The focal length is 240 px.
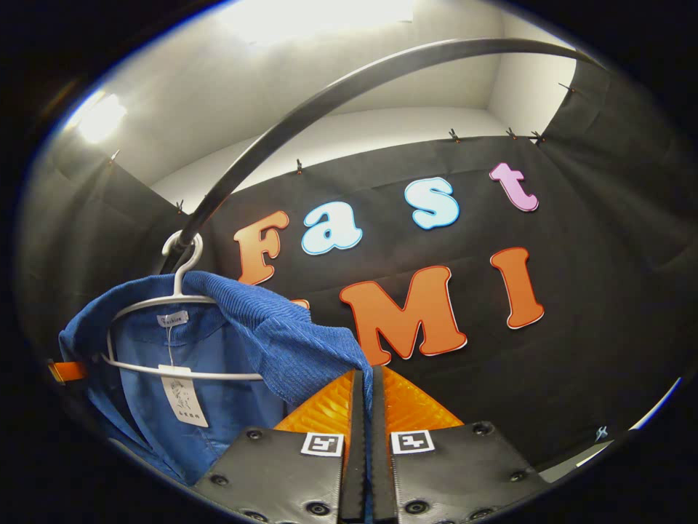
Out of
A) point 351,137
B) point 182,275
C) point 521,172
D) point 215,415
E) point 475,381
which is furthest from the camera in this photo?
point 351,137

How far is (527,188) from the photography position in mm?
804

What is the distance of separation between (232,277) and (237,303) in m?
0.820

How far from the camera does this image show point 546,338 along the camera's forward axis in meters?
0.617

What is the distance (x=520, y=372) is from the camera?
0.611m

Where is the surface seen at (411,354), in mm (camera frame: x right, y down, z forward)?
(211, 363, 730)

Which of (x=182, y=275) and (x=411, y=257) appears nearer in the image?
(x=182, y=275)

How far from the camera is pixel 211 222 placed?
3.164 feet

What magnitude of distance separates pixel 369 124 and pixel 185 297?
185.9cm

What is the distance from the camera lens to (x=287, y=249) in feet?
2.965

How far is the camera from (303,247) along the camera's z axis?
90.4cm

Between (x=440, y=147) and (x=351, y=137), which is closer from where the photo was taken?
(x=440, y=147)

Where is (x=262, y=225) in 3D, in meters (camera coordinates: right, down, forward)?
(-0.374, -0.179, 0.946)

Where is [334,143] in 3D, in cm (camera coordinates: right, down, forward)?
(-11.8, -96.2, 147.4)

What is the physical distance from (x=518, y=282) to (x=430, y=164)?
0.730m

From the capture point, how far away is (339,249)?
0.889 m

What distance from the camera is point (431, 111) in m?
1.573

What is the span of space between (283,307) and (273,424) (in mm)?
146

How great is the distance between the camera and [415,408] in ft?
0.282

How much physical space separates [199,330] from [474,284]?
0.835m

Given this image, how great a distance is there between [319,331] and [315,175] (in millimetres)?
1029

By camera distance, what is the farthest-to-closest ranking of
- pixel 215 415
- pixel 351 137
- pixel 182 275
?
pixel 351 137 → pixel 182 275 → pixel 215 415

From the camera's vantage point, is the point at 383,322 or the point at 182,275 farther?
the point at 383,322
